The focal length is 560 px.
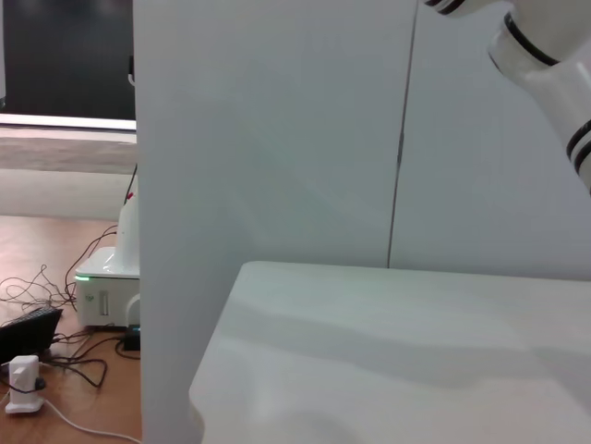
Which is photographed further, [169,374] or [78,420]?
[78,420]

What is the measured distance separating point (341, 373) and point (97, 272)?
1.783 meters

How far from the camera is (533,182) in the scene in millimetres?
821

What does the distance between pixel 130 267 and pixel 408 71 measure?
1.659m

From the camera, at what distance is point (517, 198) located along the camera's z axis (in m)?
0.828

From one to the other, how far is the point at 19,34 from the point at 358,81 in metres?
5.011

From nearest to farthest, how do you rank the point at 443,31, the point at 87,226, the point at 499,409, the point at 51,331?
the point at 499,409 < the point at 443,31 < the point at 51,331 < the point at 87,226

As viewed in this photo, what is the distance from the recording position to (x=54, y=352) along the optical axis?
202.6 centimetres

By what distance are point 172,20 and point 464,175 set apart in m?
0.470

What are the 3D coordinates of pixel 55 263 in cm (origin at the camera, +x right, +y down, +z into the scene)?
(-123.6, 19.7, 283.6)

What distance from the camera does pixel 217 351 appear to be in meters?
0.567

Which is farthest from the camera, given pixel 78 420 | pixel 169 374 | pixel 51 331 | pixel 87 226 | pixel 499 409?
pixel 87 226

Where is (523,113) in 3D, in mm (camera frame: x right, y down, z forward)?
(312, -156, 796)

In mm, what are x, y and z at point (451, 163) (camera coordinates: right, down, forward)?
(218, -88, 818)

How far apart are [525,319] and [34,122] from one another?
17.220ft

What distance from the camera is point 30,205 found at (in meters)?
3.613

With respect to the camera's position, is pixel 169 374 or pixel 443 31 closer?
pixel 443 31

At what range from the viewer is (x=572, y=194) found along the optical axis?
2.697 ft

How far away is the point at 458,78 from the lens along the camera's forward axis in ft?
2.581

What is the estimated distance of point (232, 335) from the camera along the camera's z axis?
1.985ft

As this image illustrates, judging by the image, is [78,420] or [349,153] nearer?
[349,153]

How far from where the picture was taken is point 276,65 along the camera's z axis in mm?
791

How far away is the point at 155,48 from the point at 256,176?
22.7 centimetres
